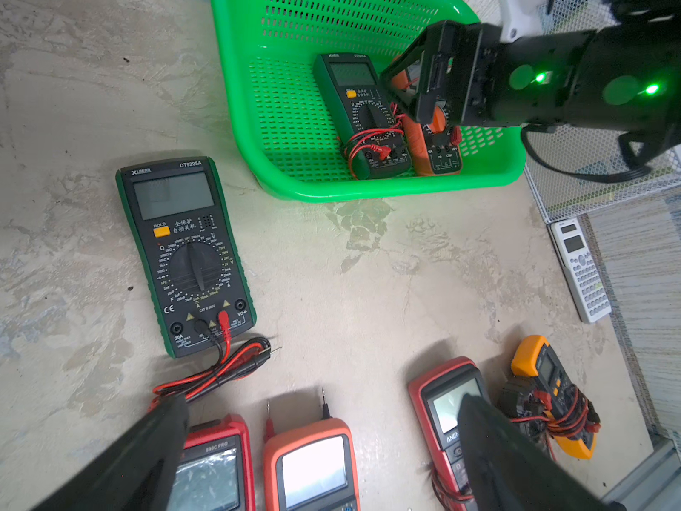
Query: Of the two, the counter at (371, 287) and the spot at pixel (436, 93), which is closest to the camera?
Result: The spot at pixel (436, 93).
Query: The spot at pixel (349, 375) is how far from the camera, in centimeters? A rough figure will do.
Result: 32 cm.
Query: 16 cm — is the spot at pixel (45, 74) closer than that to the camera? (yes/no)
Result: No.
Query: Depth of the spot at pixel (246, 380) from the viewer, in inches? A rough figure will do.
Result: I'd say 11 in.
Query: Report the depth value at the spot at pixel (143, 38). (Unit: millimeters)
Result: Roughly 297 mm.
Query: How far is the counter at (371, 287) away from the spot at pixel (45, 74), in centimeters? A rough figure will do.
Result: It comes to 39 cm.
